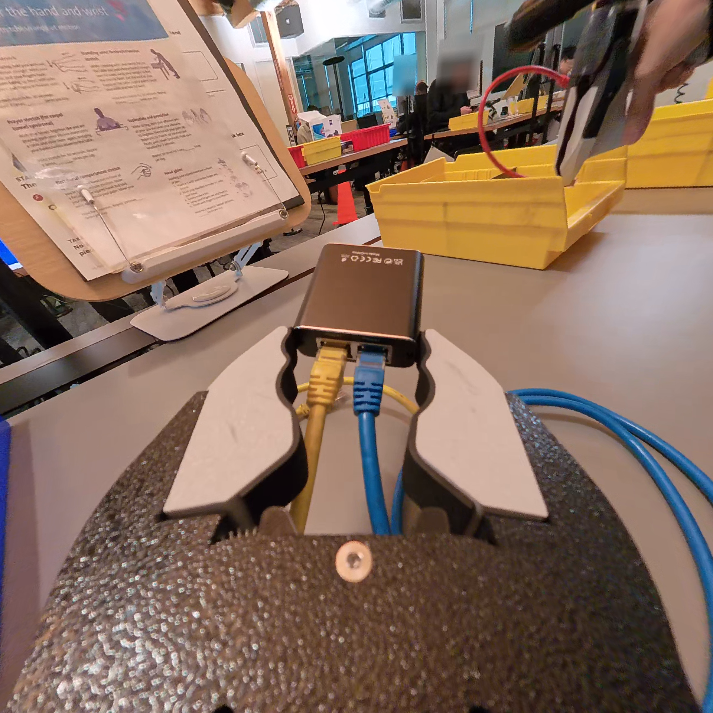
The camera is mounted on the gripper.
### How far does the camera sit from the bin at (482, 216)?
14.6 inches

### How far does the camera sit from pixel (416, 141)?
135.8 inches

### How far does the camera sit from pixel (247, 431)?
3.0 inches

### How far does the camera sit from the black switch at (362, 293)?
5.2 inches

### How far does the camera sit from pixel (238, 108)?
15.9 inches

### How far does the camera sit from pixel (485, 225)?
14.8 inches

